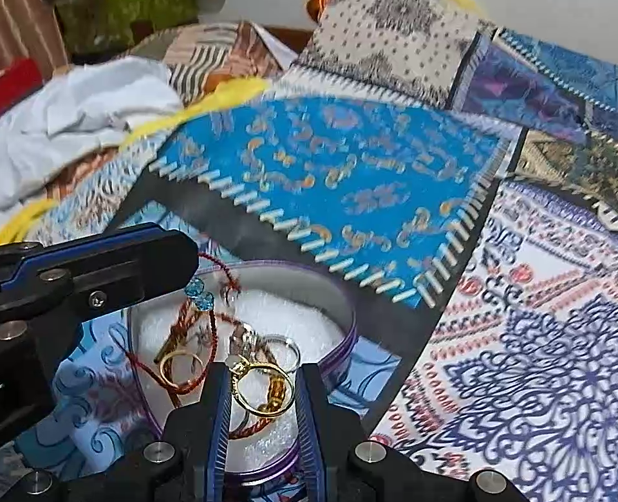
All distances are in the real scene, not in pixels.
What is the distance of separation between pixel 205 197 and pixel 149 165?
0.231 feet

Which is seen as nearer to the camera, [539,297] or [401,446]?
[401,446]

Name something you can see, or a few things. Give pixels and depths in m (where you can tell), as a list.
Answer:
- thin gold ring [181, 365]
- silver ring [286, 353]
- bedspread [559, 369]: 0.145 m
- tin [337, 330]: 0.170 m
- bracelet [205, 298]

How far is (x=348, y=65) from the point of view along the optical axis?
0.51 meters

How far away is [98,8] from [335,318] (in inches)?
61.00

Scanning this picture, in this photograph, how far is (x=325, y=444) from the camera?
3.21 inches

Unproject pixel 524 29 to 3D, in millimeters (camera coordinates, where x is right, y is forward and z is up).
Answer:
(758, 1060, 758)

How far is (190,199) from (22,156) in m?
0.52

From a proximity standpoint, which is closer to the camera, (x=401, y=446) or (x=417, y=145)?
(x=401, y=446)

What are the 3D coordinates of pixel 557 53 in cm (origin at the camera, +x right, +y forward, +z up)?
(47.2, 56.5, 36.7)

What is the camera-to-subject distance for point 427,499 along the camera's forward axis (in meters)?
0.06

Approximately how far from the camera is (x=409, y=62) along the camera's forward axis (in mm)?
474

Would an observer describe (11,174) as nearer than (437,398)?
No

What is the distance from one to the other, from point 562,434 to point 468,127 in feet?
1.08

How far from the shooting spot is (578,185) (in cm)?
29.0

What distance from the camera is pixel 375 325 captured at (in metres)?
0.20

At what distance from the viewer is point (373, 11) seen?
504mm

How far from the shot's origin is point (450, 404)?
0.16 meters
